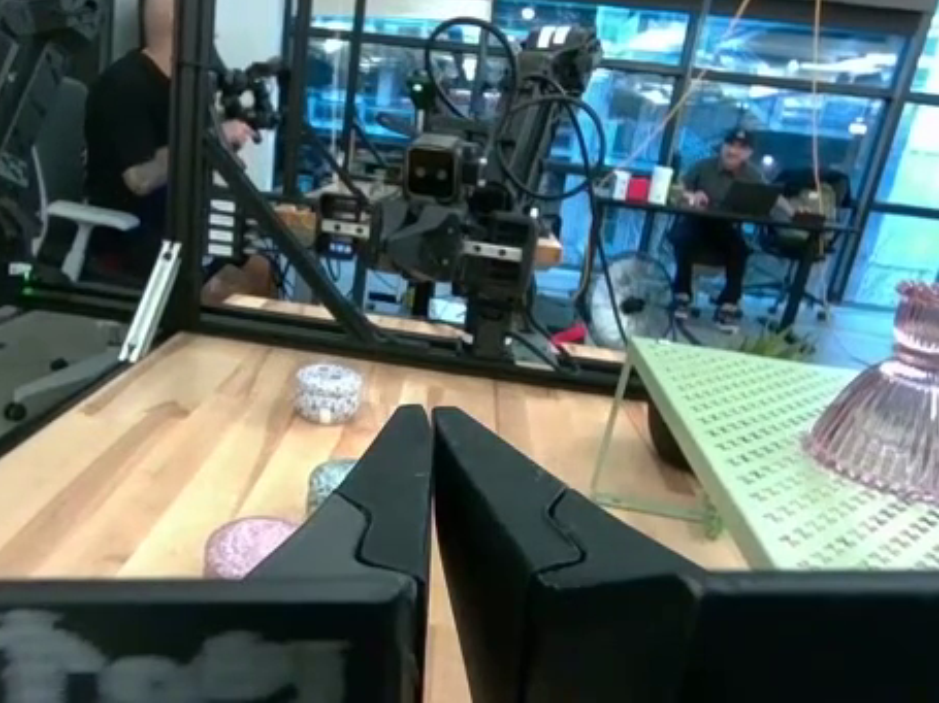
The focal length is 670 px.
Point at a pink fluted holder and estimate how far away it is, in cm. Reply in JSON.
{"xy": [888, 436], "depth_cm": 30.9}
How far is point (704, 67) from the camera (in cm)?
384.6
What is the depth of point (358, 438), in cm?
58.9
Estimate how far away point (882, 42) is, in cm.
376.1
